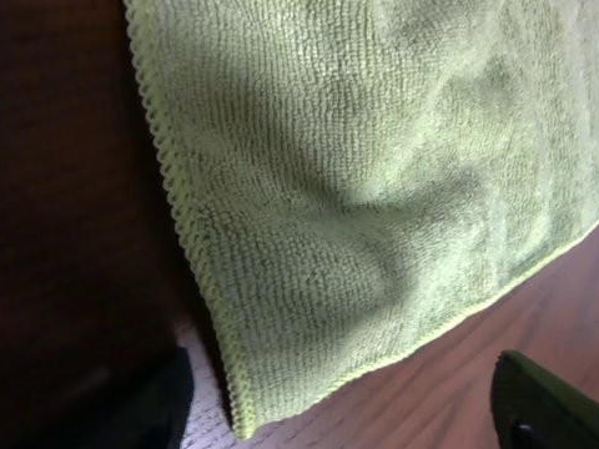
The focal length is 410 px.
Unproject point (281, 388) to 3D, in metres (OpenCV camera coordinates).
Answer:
(-0.005, 0.044, 0.108)

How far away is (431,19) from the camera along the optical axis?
12.4 cm

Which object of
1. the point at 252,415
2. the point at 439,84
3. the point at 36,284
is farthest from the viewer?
the point at 439,84

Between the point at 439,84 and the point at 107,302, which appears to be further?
the point at 439,84

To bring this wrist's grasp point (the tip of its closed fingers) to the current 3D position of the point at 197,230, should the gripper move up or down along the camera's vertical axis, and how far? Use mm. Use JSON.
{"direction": "up", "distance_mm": 33}

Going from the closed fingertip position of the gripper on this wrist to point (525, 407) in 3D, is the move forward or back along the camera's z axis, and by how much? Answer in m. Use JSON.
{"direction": "back", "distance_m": 0.020}

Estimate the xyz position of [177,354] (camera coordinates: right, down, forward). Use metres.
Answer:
(-0.027, 0.029, 0.093)

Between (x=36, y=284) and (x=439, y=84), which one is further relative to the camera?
(x=439, y=84)

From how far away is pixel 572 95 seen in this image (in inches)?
7.44

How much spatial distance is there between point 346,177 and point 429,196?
0.119ft

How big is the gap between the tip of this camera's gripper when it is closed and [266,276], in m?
0.028

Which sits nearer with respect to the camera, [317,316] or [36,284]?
[36,284]

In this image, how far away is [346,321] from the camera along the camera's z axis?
0.114 meters

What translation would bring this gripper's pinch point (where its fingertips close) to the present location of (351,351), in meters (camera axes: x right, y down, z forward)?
(0.007, 0.003, 0.023)

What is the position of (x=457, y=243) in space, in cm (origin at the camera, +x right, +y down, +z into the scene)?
(5.6, 0.7, 13.9)

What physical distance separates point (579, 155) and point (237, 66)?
190 mm

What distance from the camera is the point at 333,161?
11.6cm

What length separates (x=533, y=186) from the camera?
17.5 cm

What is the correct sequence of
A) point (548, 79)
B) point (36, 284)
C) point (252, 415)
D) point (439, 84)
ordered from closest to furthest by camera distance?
point (36, 284)
point (252, 415)
point (439, 84)
point (548, 79)

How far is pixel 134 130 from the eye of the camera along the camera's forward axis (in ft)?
0.309

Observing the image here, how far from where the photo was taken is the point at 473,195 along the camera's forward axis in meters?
0.147

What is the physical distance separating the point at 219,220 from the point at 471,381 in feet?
0.443

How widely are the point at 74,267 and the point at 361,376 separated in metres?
0.091

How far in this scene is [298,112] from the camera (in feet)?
0.357

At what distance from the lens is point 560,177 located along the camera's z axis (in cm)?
19.0

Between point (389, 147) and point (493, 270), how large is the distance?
0.072m

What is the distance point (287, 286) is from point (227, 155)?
3.6cm
